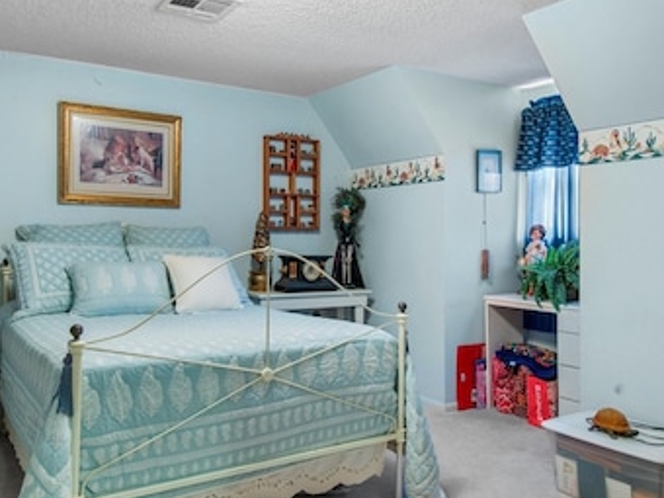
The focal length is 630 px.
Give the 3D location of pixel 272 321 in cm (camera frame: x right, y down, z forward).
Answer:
(-28, 34, 293)

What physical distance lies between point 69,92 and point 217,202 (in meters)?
1.20

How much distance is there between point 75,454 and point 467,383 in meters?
2.96

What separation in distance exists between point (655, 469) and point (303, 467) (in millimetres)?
1390

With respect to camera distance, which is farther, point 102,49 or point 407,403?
point 102,49

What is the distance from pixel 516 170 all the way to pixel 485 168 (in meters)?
0.32

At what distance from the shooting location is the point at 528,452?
11.2 feet

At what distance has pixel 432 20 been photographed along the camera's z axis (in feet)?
10.3

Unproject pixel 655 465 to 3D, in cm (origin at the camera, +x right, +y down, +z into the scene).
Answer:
(127, 85, 253)

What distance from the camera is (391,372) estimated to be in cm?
264

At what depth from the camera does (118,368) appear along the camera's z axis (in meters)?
1.99

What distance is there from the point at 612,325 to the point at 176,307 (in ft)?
7.44

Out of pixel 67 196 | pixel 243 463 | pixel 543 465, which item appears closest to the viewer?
pixel 243 463

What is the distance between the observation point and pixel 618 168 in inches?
128

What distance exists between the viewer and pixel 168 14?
3027 mm

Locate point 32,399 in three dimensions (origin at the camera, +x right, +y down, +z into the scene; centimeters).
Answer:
(-113, 57, 233)

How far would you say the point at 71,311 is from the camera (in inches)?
125

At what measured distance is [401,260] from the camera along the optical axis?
461 cm

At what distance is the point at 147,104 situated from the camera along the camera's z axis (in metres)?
4.12

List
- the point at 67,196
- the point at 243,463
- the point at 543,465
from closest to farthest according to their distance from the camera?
1. the point at 243,463
2. the point at 543,465
3. the point at 67,196

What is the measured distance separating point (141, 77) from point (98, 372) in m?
2.68

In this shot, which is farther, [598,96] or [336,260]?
[336,260]
